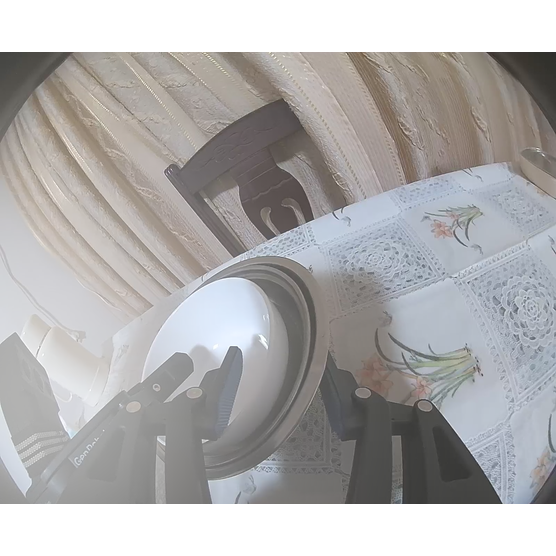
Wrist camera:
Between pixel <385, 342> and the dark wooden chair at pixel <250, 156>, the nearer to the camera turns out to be pixel <385, 342>.
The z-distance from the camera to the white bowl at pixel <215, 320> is 15.6 centimetres.
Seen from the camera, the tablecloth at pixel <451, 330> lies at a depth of 10.0 centimetres.
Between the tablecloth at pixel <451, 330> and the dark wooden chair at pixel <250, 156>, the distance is 48.9 centimetres.
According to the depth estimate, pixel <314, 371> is 8.6 centimetres from the camera.
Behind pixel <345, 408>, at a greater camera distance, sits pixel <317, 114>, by 19.5 centimetres.
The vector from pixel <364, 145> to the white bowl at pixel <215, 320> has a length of 38.2 centimetres.
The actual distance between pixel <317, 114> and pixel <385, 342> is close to 36.8 centimetres.
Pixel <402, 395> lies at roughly 9.7 centimetres from the camera.
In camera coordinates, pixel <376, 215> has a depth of 20.3 centimetres.
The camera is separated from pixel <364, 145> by 29.4 centimetres.
